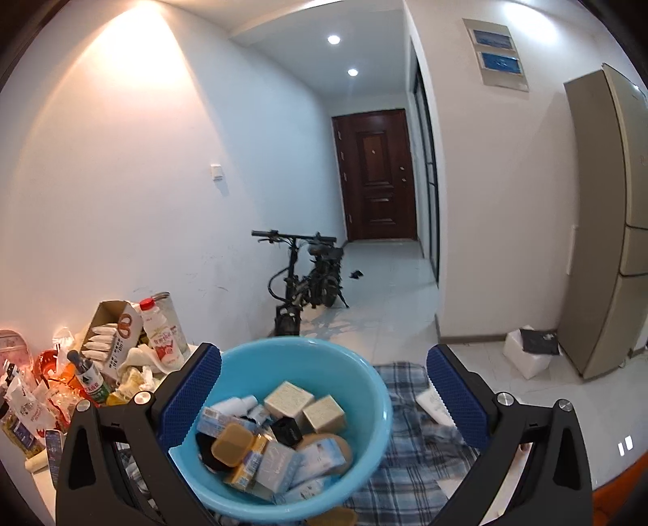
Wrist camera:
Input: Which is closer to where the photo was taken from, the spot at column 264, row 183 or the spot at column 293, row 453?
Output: The spot at column 293, row 453, I think.
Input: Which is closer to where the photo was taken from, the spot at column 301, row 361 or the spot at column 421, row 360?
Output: The spot at column 301, row 361, I think.
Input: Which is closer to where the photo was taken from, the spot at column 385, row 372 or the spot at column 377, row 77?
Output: The spot at column 385, row 372, I think.
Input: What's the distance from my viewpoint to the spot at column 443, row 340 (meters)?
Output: I'd say 1.53 m.
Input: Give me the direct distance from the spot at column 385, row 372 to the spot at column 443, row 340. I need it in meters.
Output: That's roughly 1.32 m.
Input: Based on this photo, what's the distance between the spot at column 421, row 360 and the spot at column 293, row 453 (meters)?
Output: Looks like 1.43 m.
